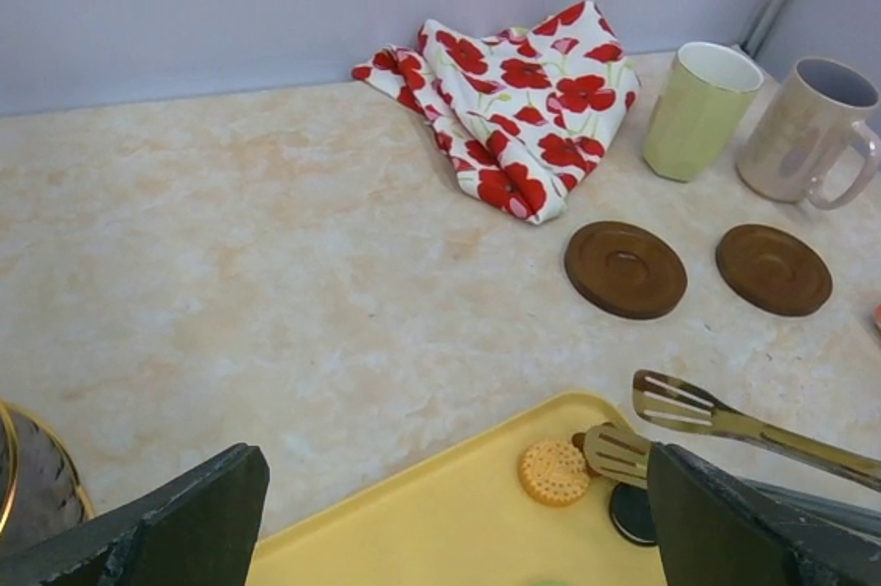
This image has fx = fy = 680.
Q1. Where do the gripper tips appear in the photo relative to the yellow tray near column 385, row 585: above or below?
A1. above

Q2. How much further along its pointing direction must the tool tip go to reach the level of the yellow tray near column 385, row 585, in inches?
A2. 3 inches

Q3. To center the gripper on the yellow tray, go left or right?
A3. left

